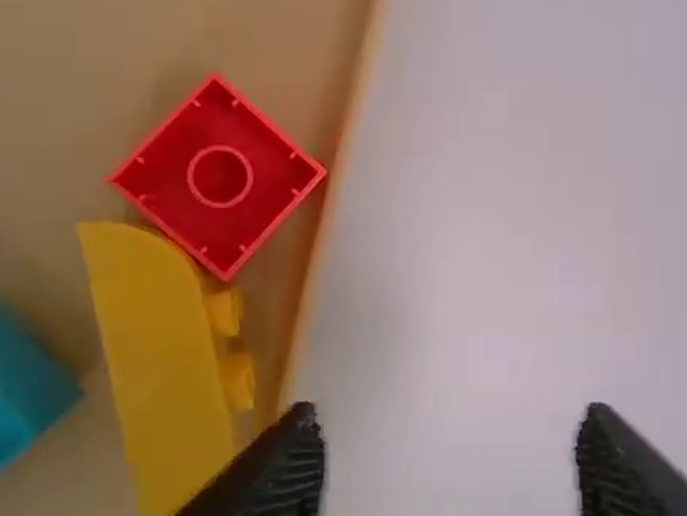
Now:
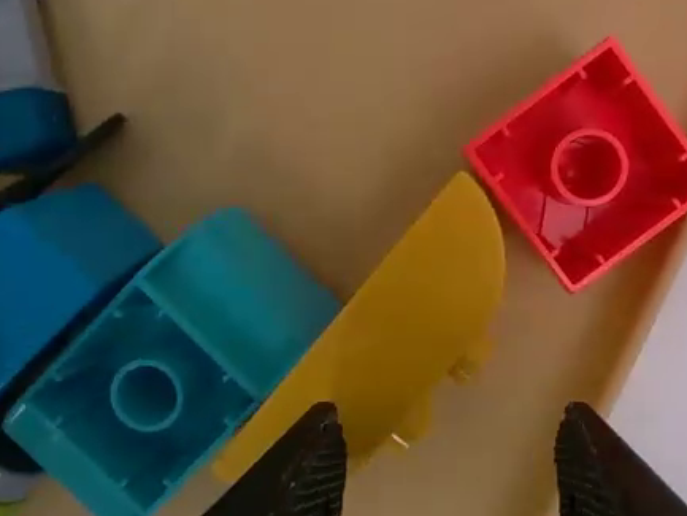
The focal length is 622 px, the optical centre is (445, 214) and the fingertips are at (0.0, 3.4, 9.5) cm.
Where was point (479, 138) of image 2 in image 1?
[116, 171]
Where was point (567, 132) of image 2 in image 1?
[195, 152]
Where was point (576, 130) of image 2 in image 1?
[202, 149]
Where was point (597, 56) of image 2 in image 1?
[205, 88]
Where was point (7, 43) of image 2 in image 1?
out of view
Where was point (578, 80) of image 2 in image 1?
[195, 108]
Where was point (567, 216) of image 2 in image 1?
[209, 218]
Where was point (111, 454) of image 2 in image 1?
out of view
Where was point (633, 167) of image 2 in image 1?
[258, 169]
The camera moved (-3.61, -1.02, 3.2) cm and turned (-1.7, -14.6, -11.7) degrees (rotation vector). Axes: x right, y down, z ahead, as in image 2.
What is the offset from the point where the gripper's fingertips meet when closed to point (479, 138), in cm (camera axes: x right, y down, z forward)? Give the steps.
Match in image 1: (116, 171)
Lens distortion: small
Corrected for the turn = (116, 171) rotated by (1.7, 14.6, 11.7) degrees = (312, 112)
Shift in x = 312 − 479 = -167 px
Pixels from centre = 312 − 445 = -133 px
Depth = (focal length × move right − pixels from centre × move ahead) / shift = (622 × (-3.61) − (-133) × 3.2) / (-167) = (-2245.42 − (-425.6)) / (-167) = -1819.82 / (-167) = 10.9 cm
Right of the camera = (x − centre x) × depth / focal length = (479 − 445) × 10.9 / 622 = 0.6 cm
Down from the camera = (y − centre y) × depth / focal length = (138 − 214) × 10.9 / 622 = -1.3 cm
From the fingertips = (right, down, depth) − fingertips = (0.6, -1.3, 10.9) − (0.0, 3.4, 9.5) = (0.6, -4.7, 1.4) cm
Between the fingers? no
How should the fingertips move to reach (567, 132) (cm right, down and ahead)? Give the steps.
Match in image 1: (195, 152)
Lens distortion: small
Corrected for the turn = (195, 152) rotated by (1.7, 14.6, 11.7) degrees = (382, 107)
Shift in x = 382 − 567 = -185 px
Pixels from centre = 382 − 445 = -63 px
Depth = (focal length × move right − pixels from centre × move ahead) / shift = (622 × (-3.61) − (-63) × 3.2) / (-185) = (-2245.42 − (-201.6)) / (-185) = -2043.82 / (-185) = 11.0 cm
Right of the camera = (x − centre x) × depth / focal length = (567 − 445) × 11.0 / 622 = 2.2 cm
Down from the camera = (y − centre y) × depth / focal length = (132 − 214) × 11.0 / 622 = -1.5 cm
From the fingertips = (right, down, depth) − fingertips = (2.2, -1.5, 11.0) − (0.0, 3.4, 9.5) = (2.2, -4.9, 1.5) cm
Between the fingers? no
